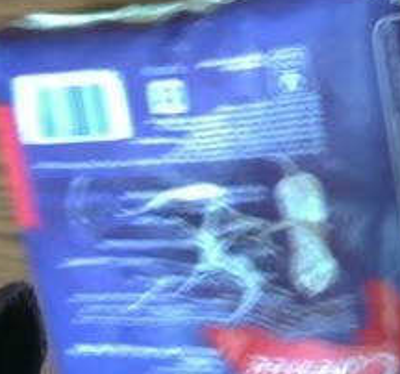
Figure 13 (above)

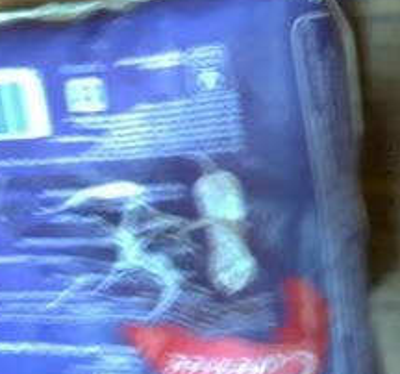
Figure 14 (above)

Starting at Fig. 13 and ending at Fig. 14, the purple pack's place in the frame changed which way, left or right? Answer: left
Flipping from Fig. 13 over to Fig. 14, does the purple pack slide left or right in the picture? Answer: left
